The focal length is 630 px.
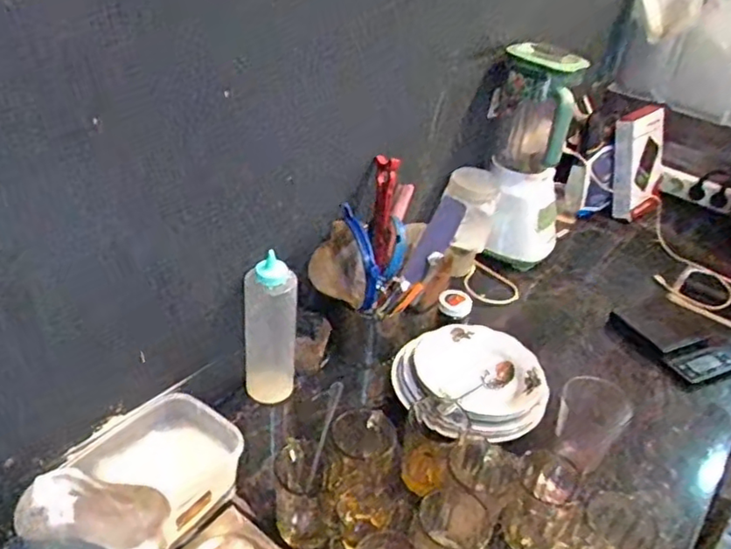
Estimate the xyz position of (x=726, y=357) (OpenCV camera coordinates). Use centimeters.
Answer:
(63.2, 14.6, 110.1)

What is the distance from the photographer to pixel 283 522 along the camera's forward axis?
71.5 centimetres

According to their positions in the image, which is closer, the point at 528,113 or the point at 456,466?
the point at 456,466

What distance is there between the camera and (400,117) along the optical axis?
112.8 centimetres

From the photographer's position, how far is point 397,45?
1069 millimetres

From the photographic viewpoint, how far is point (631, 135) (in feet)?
4.383

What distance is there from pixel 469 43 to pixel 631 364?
614 mm

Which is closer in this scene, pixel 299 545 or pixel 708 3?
pixel 299 545

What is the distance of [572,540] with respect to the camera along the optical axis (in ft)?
2.360

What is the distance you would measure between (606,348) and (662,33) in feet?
2.402

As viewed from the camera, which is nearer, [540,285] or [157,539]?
[157,539]

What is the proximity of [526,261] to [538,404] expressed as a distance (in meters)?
0.442

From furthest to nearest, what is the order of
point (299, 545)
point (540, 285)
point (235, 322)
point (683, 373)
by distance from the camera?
1. point (540, 285)
2. point (683, 373)
3. point (235, 322)
4. point (299, 545)

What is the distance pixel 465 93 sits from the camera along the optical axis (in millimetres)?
1074

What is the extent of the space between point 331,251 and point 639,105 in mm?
850

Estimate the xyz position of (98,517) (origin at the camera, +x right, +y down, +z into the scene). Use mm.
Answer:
(-260, 236, 611)

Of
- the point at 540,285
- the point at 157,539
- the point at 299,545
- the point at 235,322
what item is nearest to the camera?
the point at 157,539

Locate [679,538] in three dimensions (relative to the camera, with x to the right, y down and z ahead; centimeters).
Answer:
(41.1, 34.5, 82.2)

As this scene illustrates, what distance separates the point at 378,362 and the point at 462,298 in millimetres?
173

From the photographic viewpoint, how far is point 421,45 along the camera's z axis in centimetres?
105.8

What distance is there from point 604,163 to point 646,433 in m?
0.682

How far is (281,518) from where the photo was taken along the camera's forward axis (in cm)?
71.5

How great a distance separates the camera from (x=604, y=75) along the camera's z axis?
4.980 feet
